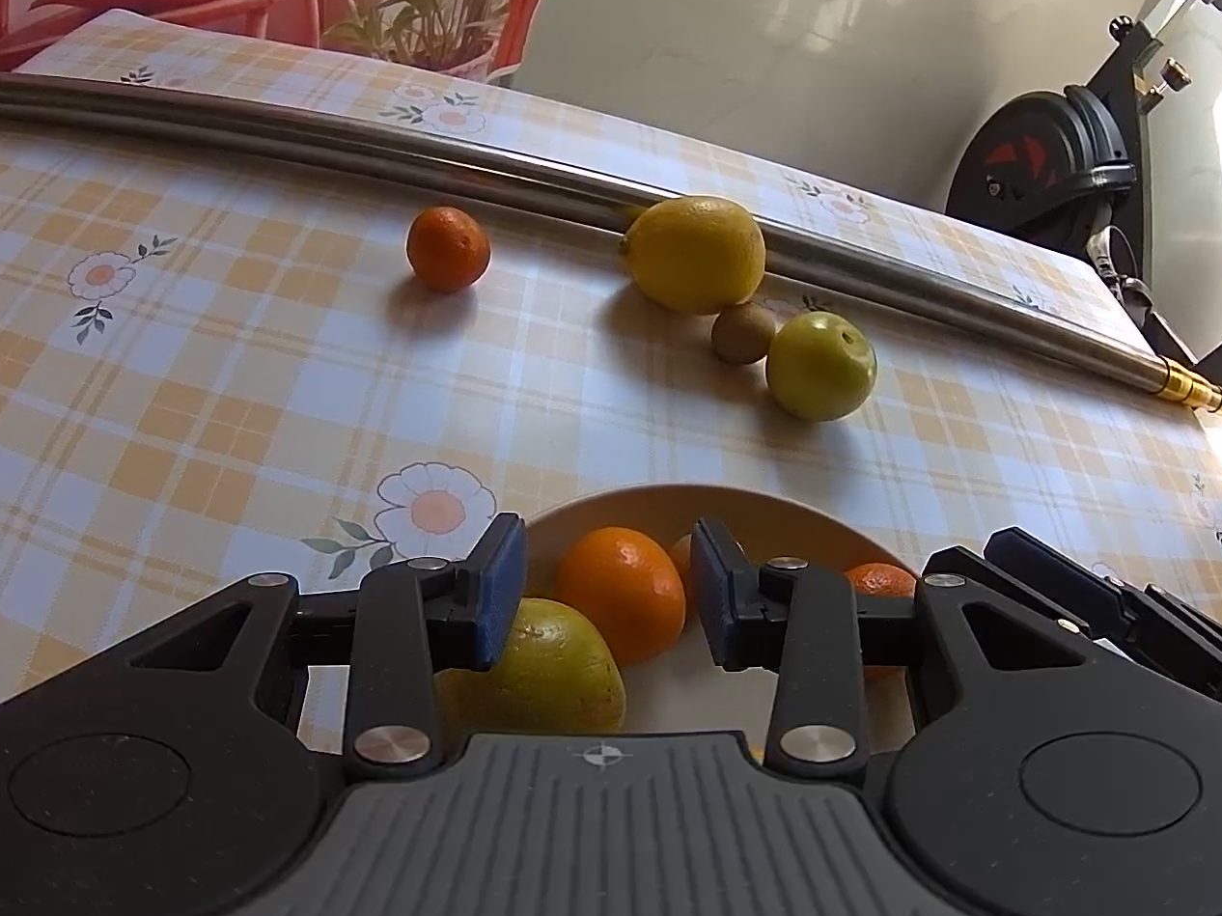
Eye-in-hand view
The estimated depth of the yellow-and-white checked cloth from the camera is 22.2 centimetres.
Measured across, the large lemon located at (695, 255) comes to 6.2 centimetres.
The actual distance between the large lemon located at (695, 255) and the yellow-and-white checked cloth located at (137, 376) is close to 22.9 centimetres.
